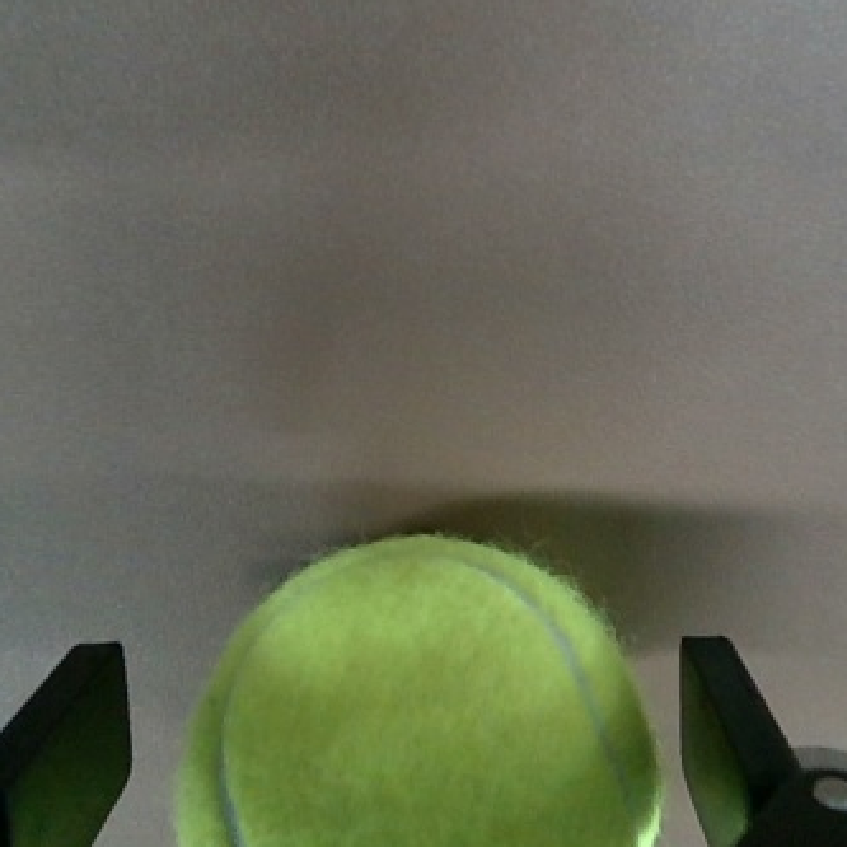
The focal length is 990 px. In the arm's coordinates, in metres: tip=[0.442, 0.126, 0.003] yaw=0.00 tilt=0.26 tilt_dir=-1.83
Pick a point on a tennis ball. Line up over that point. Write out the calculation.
Tennis ball: at (420, 731)
Where the gripper would land: (408, 636)
Error right in the image ≈ 0.008 m
Error up in the image ≈ 0.023 m, after correcting for the viewing angle (in raw pixels, the point is below the landing spot)
Image right, in the arm's axes = (cos(yaw), sin(yaw)) = (cos(0.00), sin(0.00)) = (1.000, 0.000)
Image up, in the arm's axes = (-sin(yaw), cos(yaw)) = (0.000, 1.000)
Move = error right × image right + error up × image up = 0.008 × (1.000, 0.000) + 0.023 × (0.000, 1.000) = (0.008, 0.023) m
Goal = tip + move = (0.442, 0.126) + (0.008, 0.023) = (0.450, 0.149) m
Length of the move = √(0.008² + 0.023²) = 0.024 m
Lined up before the move (within 0.02 m)? 0.024 ≥ 0.02, so no
